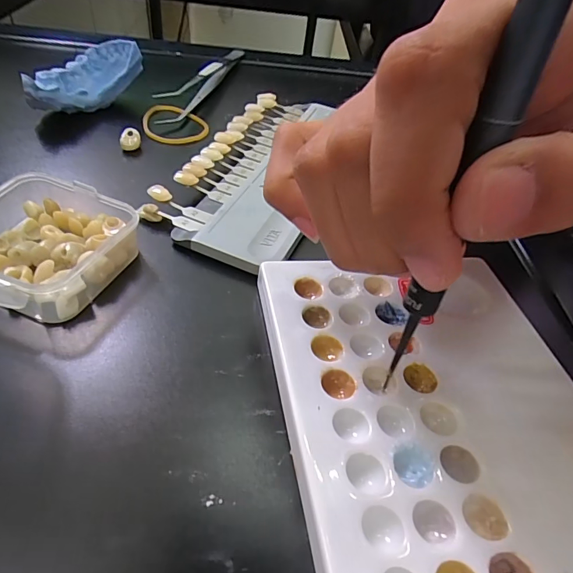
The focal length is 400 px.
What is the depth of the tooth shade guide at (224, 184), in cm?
20.4
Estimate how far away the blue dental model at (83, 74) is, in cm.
23.3
